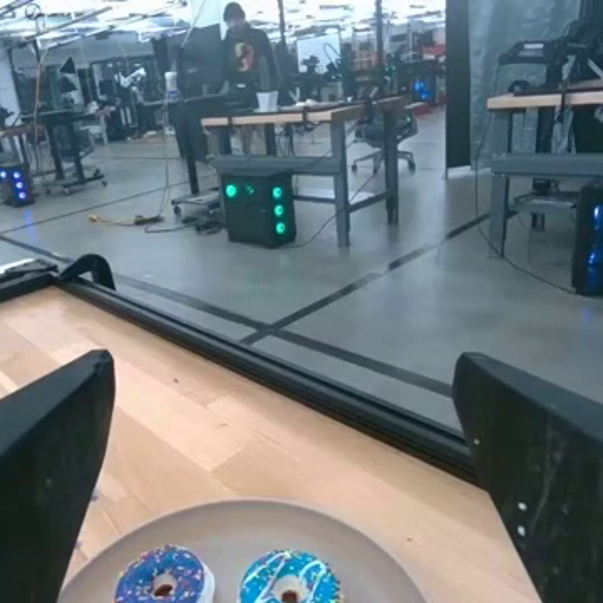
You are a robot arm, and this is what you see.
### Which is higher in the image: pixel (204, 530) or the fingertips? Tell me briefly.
In the image, the fingertips appear higher than pixel (204, 530).

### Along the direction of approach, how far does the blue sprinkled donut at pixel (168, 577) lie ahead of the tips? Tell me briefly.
Around 10.9 centimetres to go.

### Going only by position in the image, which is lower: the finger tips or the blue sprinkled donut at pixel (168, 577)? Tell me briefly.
In the image, the blue sprinkled donut at pixel (168, 577) appears lower than the finger tips.

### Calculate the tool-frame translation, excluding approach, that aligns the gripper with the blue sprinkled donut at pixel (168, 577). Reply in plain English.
4.2 centimetres to the left and 17.0 centimetres down, then it's aligned.

